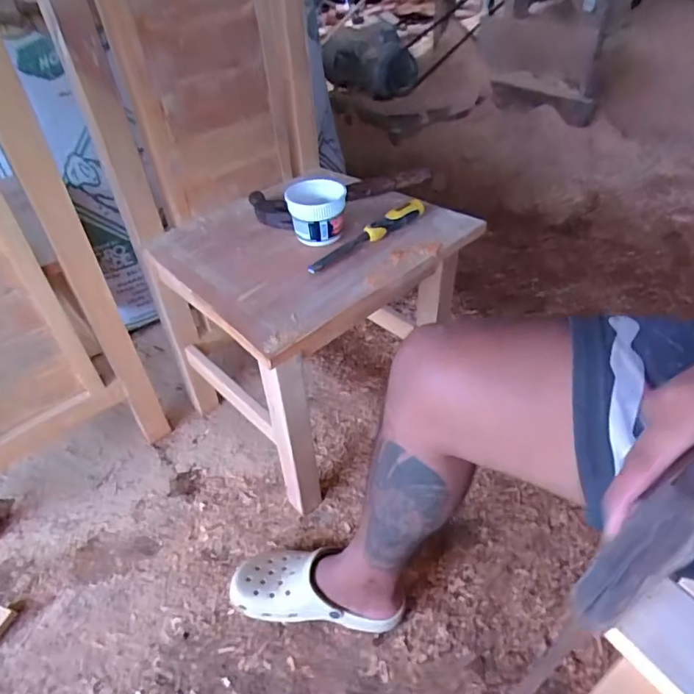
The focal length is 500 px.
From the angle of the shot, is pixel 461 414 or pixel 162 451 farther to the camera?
pixel 162 451

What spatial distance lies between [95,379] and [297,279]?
0.46 meters

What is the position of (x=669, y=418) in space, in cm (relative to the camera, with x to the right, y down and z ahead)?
(17.6, 3.9, 27.2)

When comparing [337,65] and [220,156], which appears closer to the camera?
[220,156]

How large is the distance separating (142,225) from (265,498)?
553 mm

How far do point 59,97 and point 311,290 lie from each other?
29.31 inches

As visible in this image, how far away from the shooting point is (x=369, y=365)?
1.25 m

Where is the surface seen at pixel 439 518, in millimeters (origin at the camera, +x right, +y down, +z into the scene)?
(110, 204, 593)

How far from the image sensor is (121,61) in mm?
738

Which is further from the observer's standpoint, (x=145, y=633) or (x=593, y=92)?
(x=593, y=92)

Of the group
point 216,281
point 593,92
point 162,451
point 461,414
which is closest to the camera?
point 461,414

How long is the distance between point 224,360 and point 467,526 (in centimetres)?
59.1

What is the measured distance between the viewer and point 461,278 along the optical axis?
1.45 m

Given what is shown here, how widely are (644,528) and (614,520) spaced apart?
0.136ft

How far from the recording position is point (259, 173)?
95.0 cm

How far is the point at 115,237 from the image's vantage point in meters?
1.19

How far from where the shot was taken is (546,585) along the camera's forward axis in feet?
2.70

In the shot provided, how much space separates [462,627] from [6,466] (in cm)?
94.8

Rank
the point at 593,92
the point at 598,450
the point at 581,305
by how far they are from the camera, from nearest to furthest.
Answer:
the point at 598,450 < the point at 581,305 < the point at 593,92

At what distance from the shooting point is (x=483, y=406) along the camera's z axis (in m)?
0.46

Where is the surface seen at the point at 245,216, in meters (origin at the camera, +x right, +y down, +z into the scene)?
(-0.181, -0.232, 0.887)

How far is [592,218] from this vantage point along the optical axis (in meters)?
1.76

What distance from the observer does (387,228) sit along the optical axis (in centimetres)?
80.4
